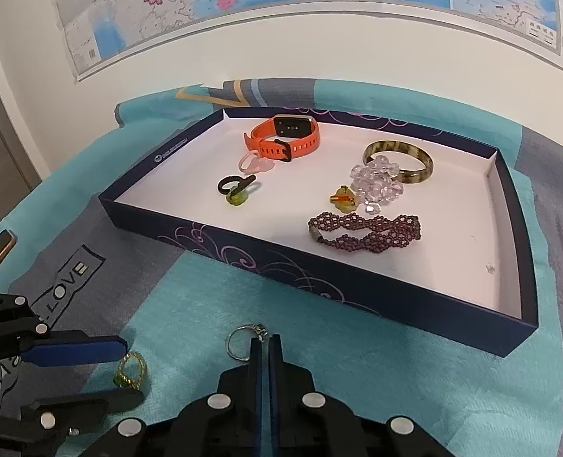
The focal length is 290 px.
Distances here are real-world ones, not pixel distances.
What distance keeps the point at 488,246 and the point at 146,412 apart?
0.224 meters

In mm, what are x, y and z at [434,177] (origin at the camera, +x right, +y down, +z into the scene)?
(129, -48, 213)

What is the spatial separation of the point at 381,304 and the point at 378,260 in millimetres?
39

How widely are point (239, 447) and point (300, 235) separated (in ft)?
0.435

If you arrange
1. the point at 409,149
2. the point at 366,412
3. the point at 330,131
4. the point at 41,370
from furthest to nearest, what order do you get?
the point at 330,131, the point at 409,149, the point at 41,370, the point at 366,412

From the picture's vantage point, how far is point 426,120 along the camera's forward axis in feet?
0.908

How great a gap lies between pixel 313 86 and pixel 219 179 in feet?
0.608

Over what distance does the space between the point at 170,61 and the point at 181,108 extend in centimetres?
9.5

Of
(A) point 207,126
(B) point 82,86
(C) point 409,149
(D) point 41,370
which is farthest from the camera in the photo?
(B) point 82,86

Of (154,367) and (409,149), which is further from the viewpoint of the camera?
(409,149)

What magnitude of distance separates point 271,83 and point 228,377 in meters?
0.362

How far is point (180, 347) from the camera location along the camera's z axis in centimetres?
12.9

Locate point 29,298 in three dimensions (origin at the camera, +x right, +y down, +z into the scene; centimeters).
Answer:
(-21.4, 4.9, 16.5)

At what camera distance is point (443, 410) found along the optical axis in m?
0.089

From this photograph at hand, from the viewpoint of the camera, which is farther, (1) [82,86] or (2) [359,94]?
(1) [82,86]

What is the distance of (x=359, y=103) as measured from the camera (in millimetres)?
307

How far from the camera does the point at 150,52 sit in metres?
0.402

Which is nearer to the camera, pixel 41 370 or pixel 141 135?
pixel 41 370

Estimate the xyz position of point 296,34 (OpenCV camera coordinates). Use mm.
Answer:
(23, -251, 301)

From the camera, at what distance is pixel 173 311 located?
5.77 inches

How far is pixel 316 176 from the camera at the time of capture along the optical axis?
0.226 m

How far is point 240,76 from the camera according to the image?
375 millimetres

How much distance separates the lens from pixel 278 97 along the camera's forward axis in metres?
0.353
